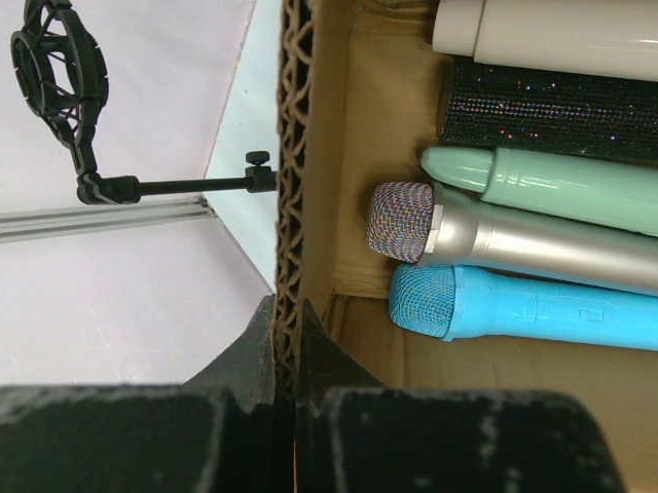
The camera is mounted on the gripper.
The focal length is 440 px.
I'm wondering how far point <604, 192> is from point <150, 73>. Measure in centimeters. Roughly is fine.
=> The distance is about 58 centimeters.
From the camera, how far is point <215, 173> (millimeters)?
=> The camera is 746 millimeters from point <215, 173>.
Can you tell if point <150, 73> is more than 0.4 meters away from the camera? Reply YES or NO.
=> YES
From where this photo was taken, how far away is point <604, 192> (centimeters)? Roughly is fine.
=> Looks like 20 centimeters.
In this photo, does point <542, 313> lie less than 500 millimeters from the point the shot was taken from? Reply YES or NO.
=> YES
